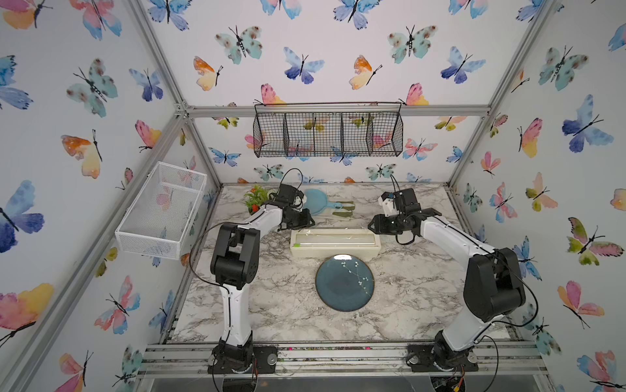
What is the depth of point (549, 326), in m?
0.74
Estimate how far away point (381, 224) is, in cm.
81.7
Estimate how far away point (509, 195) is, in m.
0.89
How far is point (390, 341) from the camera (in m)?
0.80
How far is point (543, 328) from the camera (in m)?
0.76
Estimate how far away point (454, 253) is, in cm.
55.9
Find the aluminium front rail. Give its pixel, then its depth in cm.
(525, 359), 76.2 cm
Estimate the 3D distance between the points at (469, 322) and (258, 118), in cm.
93.0
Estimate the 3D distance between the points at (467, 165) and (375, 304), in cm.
77.6
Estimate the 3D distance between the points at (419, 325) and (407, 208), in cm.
41.1
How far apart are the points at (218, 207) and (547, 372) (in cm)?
132.9
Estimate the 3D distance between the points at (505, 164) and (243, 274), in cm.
101.6
